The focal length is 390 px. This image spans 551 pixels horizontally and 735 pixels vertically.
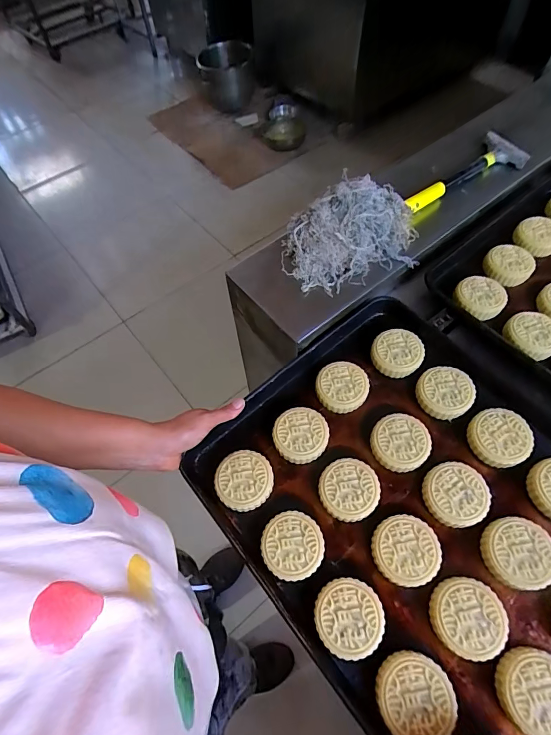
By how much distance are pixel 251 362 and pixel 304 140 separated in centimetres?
229.4

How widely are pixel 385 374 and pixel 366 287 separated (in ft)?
0.451

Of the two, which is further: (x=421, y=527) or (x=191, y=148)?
(x=191, y=148)

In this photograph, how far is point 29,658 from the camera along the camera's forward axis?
18.9 cm

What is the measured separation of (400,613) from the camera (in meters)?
0.424

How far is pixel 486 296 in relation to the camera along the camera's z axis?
22.91 inches

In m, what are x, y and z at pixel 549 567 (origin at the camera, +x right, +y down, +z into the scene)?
(0.294, 0.214, 0.413)

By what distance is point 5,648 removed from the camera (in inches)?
7.17

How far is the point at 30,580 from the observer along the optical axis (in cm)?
19.8

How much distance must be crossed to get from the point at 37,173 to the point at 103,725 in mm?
2609

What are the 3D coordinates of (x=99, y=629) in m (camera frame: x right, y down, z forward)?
(-0.100, 0.149, 0.219)

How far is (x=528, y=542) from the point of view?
1.399 feet

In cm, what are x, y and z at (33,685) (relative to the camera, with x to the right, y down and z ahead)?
(-11.7, 15.4, 18.7)

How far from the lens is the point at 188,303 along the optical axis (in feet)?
6.177

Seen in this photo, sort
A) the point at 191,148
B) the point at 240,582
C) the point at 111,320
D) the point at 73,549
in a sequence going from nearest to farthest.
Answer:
1. the point at 73,549
2. the point at 240,582
3. the point at 111,320
4. the point at 191,148

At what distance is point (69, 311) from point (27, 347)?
261 millimetres

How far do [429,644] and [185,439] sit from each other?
13.52 inches

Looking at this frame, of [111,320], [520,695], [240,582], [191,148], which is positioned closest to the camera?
[520,695]

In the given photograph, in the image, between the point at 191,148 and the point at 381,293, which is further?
the point at 191,148

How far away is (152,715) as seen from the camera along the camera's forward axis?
0.221 m

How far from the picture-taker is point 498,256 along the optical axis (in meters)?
0.629

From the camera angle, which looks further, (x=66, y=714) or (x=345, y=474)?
(x=345, y=474)

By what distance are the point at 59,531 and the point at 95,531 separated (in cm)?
2.5
